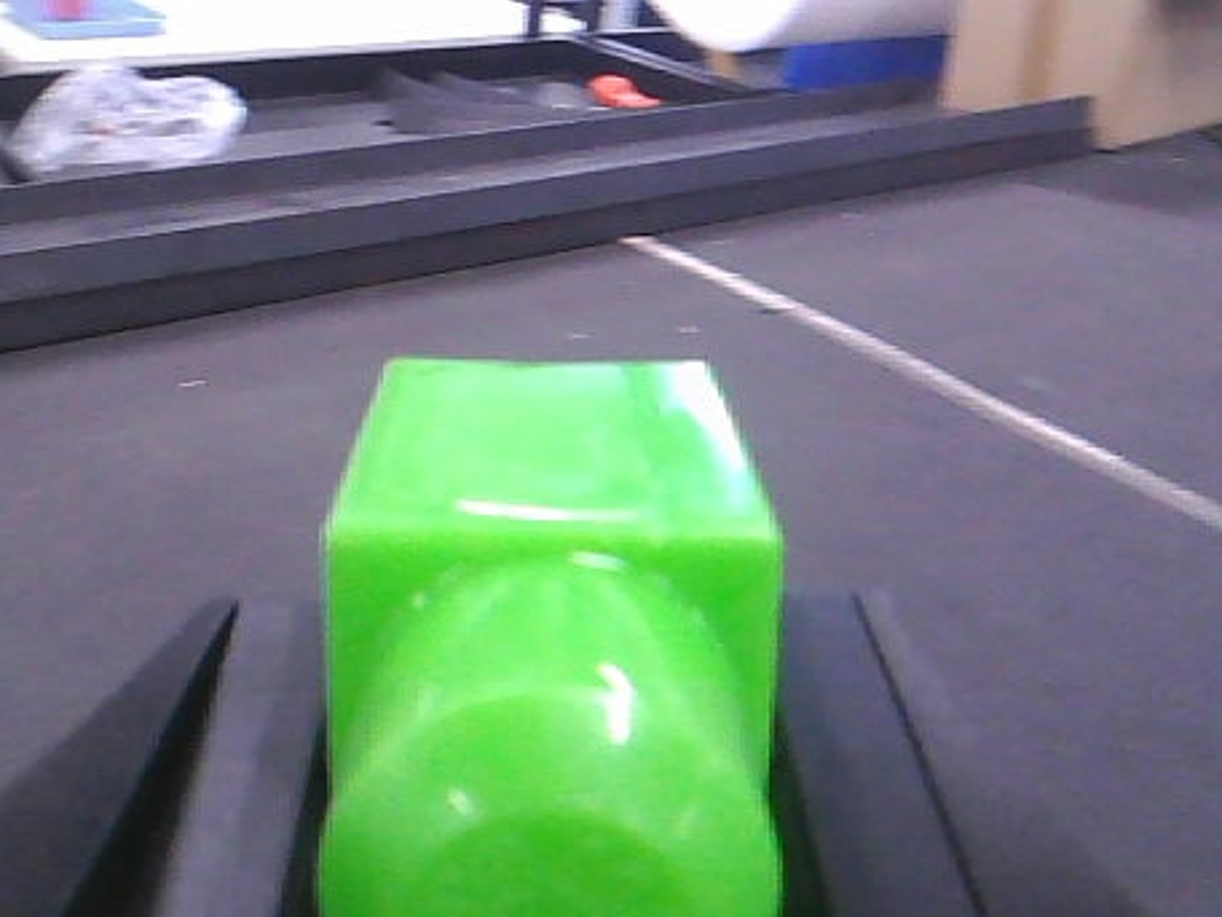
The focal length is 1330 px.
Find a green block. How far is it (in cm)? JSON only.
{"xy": [553, 486], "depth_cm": 10.8}
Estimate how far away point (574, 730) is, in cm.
8.8
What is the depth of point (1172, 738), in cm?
64.6
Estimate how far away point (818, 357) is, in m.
1.038
